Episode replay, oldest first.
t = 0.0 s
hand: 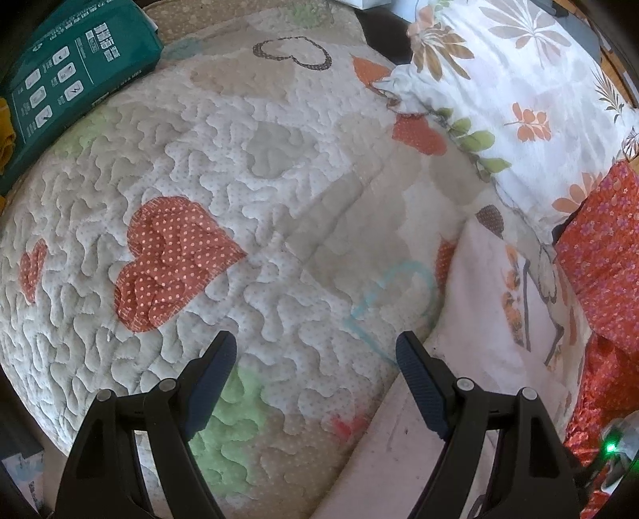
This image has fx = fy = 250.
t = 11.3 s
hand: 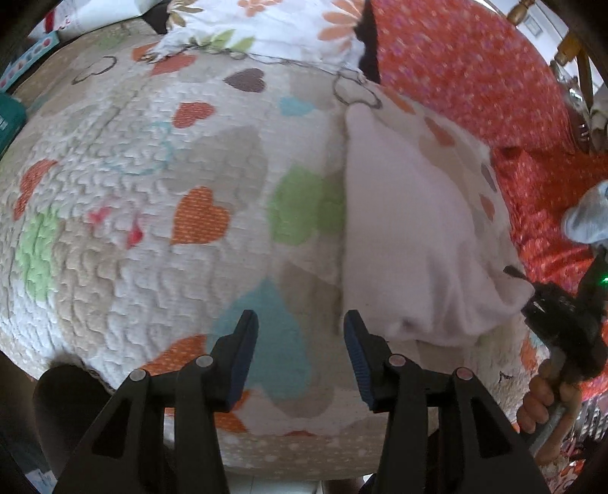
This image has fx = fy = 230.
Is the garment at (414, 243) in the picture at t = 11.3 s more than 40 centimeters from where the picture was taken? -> no
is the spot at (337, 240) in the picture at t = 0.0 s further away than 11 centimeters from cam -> yes
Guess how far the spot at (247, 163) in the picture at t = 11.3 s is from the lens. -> around 23.2 centimeters
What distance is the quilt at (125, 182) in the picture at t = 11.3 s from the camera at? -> around 18.5 centimeters
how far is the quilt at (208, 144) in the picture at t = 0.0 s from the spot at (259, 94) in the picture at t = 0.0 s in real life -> around 8.6 centimeters
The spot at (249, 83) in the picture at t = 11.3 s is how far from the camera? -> around 29.0 centimeters
